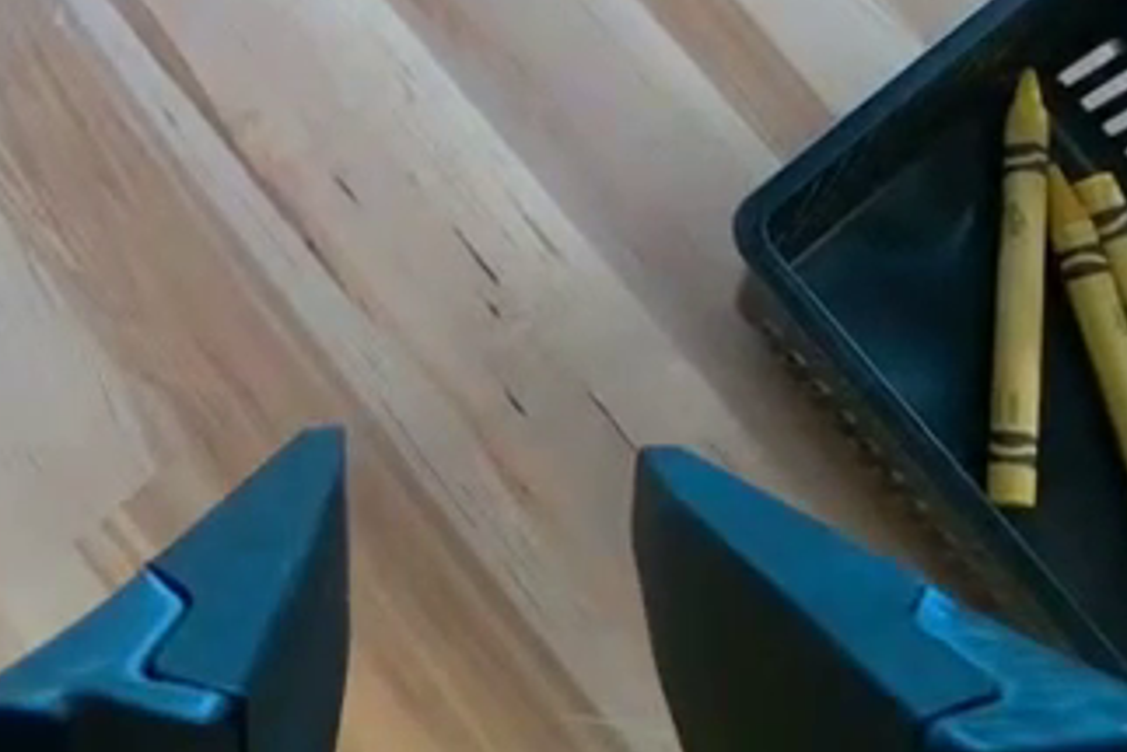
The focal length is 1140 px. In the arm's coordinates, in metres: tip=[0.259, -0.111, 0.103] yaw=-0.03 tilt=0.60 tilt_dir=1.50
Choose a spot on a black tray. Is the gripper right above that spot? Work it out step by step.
Black tray: at (1093, 362)
Spot straight below the gripper: (448, 526)
Error right in the image ≈ 0.131 m
Error up in the image ≈ 0.033 m
Image right, in the arm's axes = (cos(yaw), sin(yaw)) = (cos(-0.03), sin(-0.03)) = (1.000, -0.030)
Image up, in the arm's axes = (-sin(yaw), cos(yaw)) = (0.030, 1.000)
Move = error right × image right + error up × image up = 0.131 × (1.000, -0.030) + 0.033 × (0.030, 1.000) = (0.132, 0.029) m
Target = tip + move = (0.259, -0.111) + (0.132, 0.029) = (0.391, -0.082) m
Distance to move = √(0.132² + 0.029²) = 0.135 m
Lined up (within 0.02 m)? 0.135 ≥ 0.02, so no
